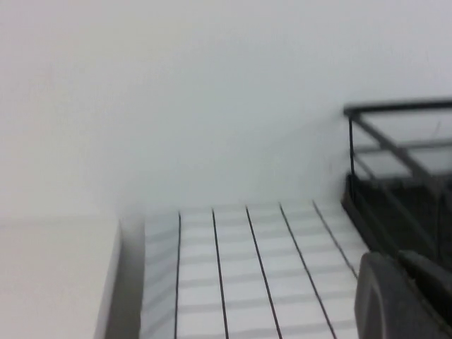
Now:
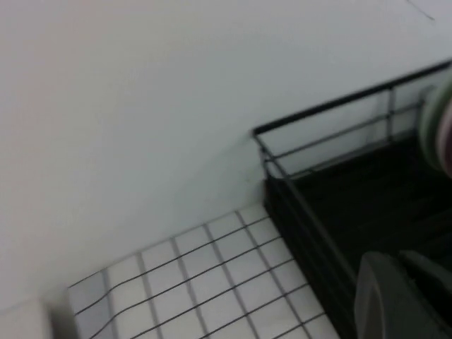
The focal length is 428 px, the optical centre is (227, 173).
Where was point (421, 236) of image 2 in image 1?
out of view
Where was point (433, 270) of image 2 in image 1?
on the gripper
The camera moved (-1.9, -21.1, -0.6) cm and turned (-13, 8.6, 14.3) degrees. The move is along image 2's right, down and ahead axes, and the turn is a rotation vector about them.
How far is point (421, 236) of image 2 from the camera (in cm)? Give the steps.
Same point in image 1: out of view, so can't triangulate
Depth by eye ≈ 57.0 cm
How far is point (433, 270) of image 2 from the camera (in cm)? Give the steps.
Same point in image 1: it moves with the camera, so can't triangulate
Depth by eye ≈ 10.0 cm
